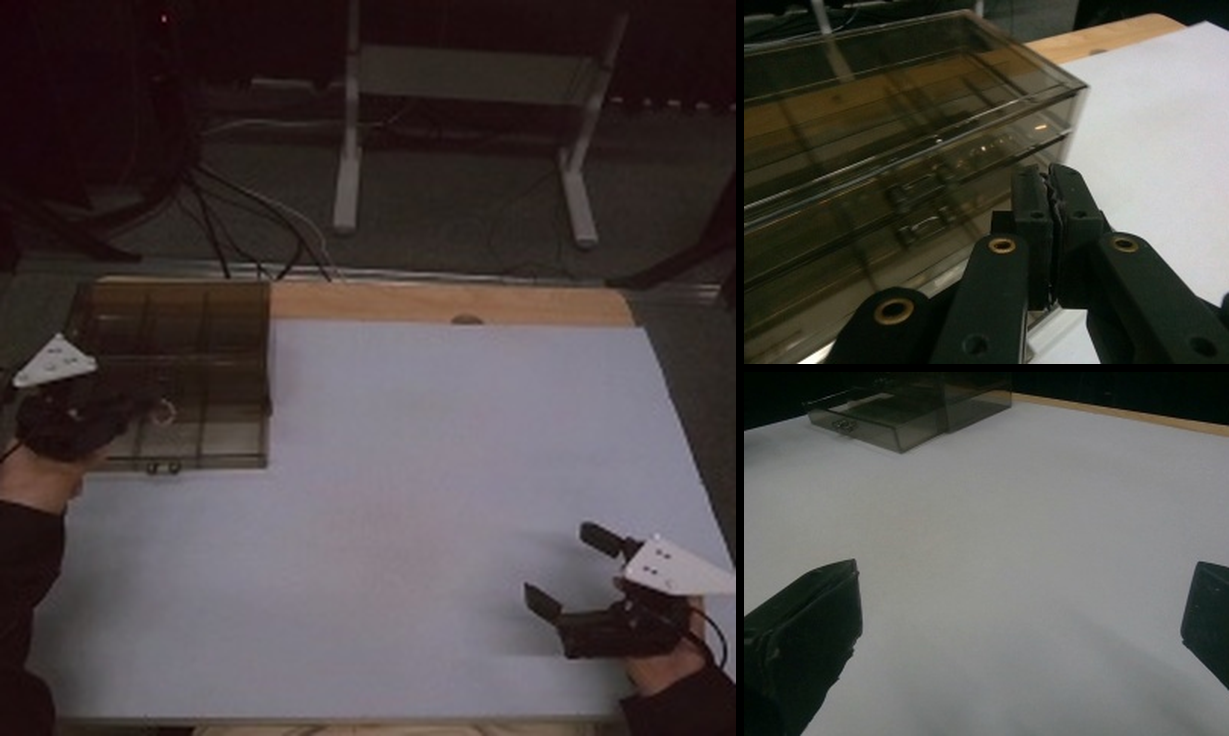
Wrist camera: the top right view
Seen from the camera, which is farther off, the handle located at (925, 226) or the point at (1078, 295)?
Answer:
The handle located at (925, 226) is farther.
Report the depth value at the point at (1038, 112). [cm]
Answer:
It's about 19.6 centimetres away.
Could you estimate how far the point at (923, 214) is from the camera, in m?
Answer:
0.185 metres.
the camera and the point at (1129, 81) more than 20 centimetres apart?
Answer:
Yes.
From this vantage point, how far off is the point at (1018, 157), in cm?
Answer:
About 21.0 centimetres from the camera.
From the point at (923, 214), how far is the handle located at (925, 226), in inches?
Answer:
Approximately 0.4 inches.
